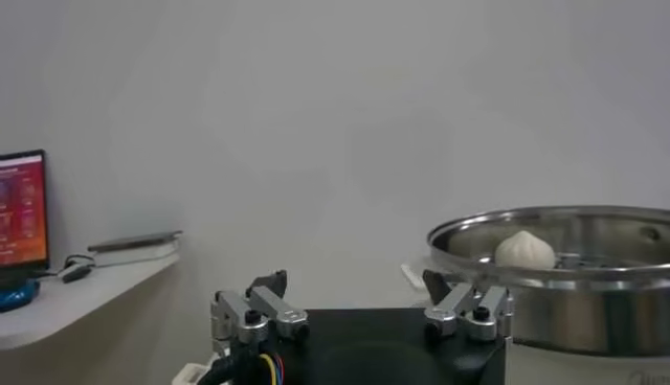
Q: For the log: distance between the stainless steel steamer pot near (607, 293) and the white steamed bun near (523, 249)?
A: 162 millimeters
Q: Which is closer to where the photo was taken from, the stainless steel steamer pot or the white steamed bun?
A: The stainless steel steamer pot
